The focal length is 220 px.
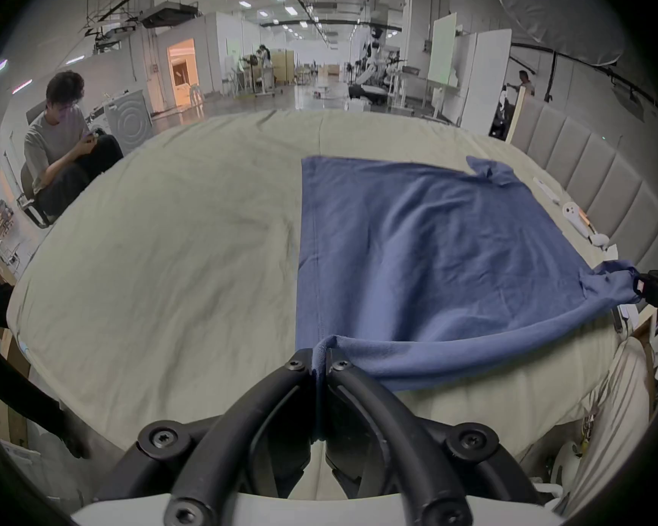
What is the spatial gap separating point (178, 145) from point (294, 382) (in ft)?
2.641

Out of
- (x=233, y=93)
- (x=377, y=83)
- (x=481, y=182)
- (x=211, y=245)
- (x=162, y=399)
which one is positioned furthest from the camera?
(x=233, y=93)

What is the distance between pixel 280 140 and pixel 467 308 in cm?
55.3

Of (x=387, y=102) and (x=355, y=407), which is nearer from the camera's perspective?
(x=355, y=407)

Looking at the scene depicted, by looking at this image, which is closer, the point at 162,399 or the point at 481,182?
the point at 162,399

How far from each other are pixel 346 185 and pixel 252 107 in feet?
13.485

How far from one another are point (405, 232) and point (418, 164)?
9.99 inches

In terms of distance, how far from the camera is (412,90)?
3767 mm

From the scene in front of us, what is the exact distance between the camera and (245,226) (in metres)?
0.282

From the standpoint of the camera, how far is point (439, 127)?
2.447 ft

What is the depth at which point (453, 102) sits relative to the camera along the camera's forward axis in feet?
8.687

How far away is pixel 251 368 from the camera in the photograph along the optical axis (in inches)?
6.77

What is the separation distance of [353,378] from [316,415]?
0.034 metres

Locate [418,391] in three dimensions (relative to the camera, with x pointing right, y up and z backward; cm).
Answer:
(8.1, -11.6, -16.4)

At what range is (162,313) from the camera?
0.637 feet

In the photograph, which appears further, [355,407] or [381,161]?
[381,161]

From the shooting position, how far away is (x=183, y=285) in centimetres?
21.9

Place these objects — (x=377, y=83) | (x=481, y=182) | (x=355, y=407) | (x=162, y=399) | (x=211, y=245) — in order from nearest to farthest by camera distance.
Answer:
(x=355, y=407), (x=162, y=399), (x=211, y=245), (x=481, y=182), (x=377, y=83)

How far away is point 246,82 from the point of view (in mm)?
4195

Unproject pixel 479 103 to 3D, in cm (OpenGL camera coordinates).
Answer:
(211.1, 215.2, -193.8)

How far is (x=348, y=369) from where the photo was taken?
84 millimetres

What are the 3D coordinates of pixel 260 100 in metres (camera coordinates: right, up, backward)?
(-1.407, 3.416, -3.537)

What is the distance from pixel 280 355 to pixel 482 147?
38.25 inches
